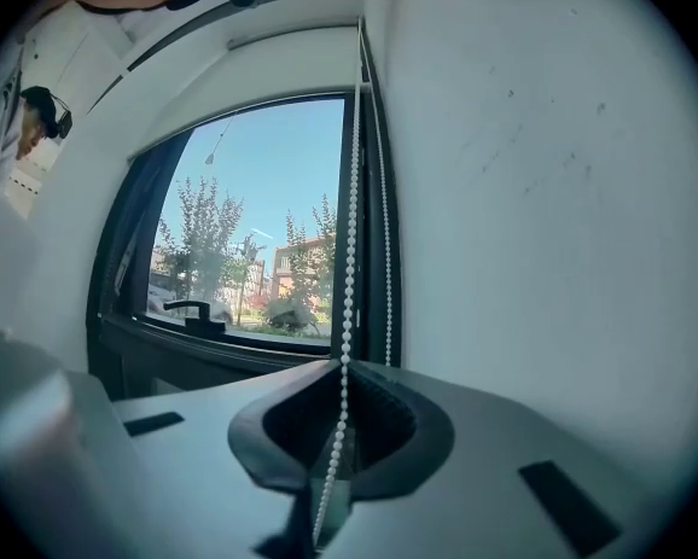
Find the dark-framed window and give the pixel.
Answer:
[122, 319]

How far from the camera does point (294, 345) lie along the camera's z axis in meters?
0.303

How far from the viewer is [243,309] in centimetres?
35.9

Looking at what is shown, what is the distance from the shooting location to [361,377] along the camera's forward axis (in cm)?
8.7

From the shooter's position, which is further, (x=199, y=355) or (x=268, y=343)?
(x=268, y=343)

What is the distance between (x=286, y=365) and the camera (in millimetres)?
228

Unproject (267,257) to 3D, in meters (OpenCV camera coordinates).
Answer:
(-0.172, -0.045, 0.363)

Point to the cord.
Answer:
(350, 271)

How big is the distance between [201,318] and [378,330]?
1.327ft

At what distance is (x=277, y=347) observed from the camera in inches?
11.99

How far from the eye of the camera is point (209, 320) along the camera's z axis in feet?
1.154

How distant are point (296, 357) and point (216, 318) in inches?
10.18

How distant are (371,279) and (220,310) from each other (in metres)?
0.360

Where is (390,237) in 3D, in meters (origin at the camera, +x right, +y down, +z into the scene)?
(0.050, -0.050, 0.210)

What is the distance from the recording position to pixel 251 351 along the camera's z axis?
248 millimetres

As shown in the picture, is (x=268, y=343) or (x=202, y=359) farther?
(x=268, y=343)

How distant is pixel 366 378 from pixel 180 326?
48.7cm

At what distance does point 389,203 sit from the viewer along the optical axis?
219 millimetres

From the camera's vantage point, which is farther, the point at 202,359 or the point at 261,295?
the point at 261,295
